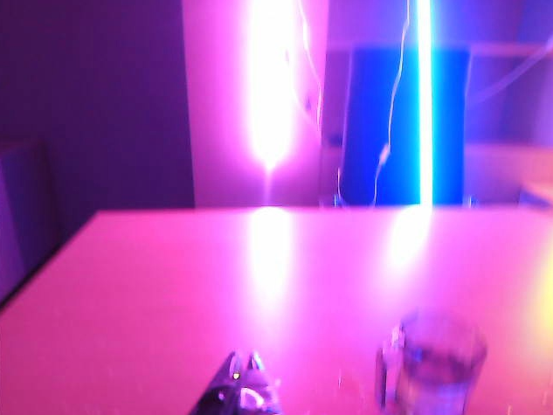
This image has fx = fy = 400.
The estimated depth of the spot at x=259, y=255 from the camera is 30.2 inches.
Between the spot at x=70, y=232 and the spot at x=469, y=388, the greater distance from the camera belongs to the spot at x=70, y=232.
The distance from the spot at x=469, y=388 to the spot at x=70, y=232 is 80.6 inches.
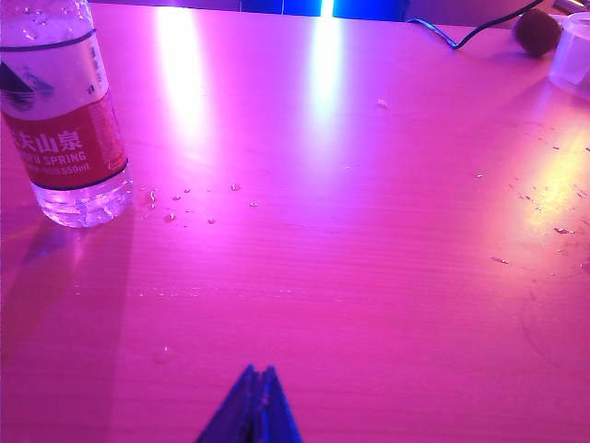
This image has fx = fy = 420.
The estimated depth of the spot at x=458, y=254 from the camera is 12.0 inches.
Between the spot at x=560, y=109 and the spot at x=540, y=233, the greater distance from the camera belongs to the spot at x=560, y=109.
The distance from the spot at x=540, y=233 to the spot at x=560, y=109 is 11.0 inches.
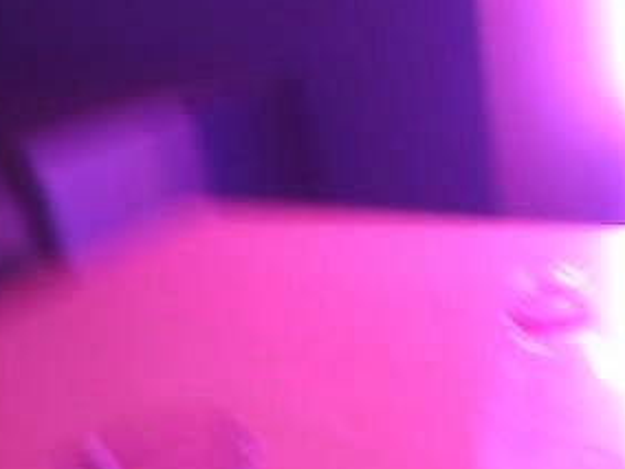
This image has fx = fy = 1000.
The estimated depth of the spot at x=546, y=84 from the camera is 77.9 inches.
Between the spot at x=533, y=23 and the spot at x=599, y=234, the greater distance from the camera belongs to the spot at x=533, y=23.
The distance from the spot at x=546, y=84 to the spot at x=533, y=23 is 4.8 inches.
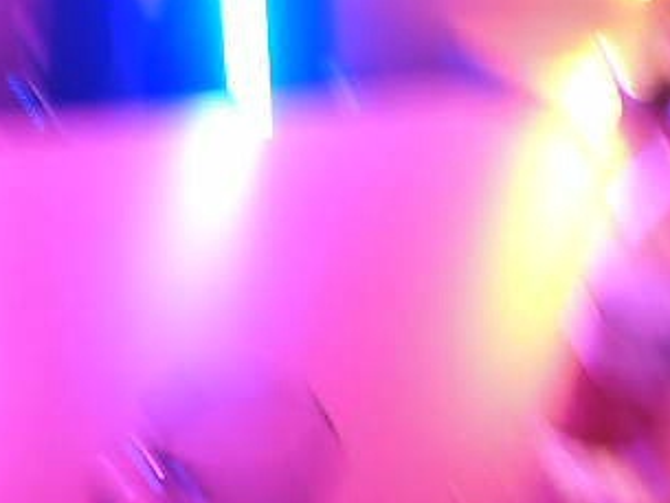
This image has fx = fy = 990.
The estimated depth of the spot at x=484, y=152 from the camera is 42.0 inches.
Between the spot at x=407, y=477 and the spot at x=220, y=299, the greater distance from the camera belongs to the spot at x=220, y=299.
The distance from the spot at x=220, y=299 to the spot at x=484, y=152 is 16.8 inches.
